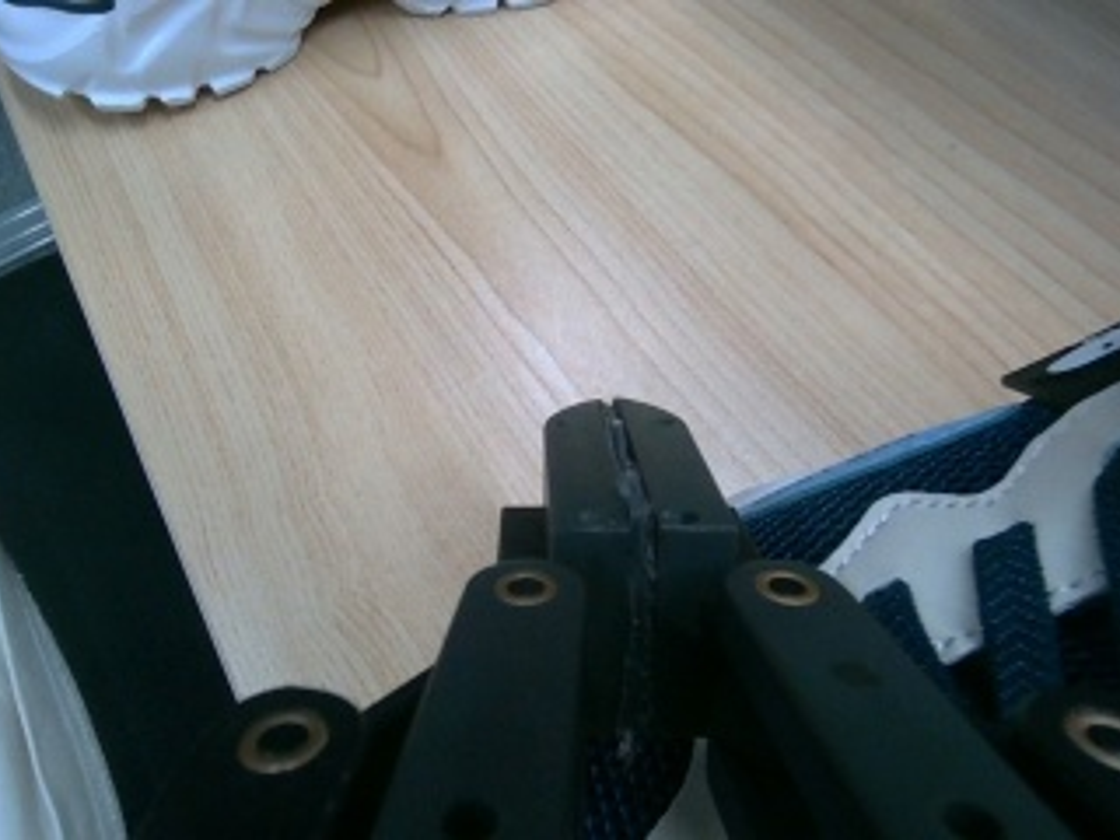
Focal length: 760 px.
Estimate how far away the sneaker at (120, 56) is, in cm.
20.4
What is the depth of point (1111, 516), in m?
0.083
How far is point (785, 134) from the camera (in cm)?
19.6
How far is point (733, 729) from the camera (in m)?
0.072
